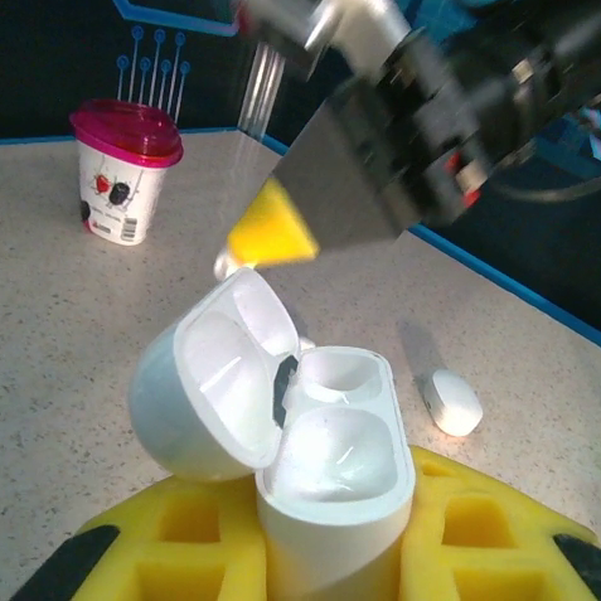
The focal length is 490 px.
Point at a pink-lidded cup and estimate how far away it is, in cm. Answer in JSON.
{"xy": [130, 141], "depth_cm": 40.4}
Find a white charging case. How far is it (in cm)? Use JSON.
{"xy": [323, 446], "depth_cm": 7.0}
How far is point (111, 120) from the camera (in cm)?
41.4
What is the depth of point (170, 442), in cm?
5.6
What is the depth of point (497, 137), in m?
0.20
